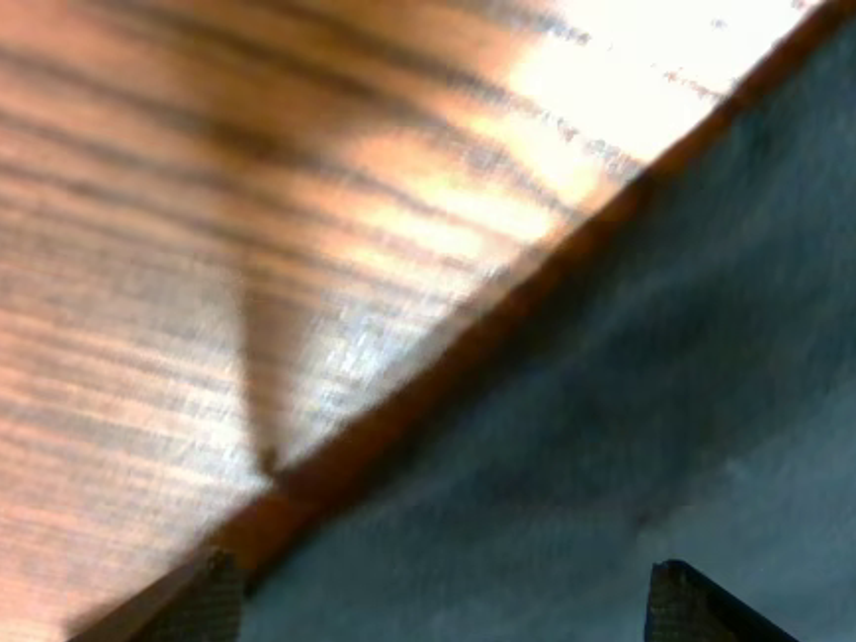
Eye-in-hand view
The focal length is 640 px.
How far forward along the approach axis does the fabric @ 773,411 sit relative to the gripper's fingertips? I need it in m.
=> around 0.014 m
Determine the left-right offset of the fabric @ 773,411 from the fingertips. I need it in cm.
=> 5.1 cm to the right
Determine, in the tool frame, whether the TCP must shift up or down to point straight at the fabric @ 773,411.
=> up
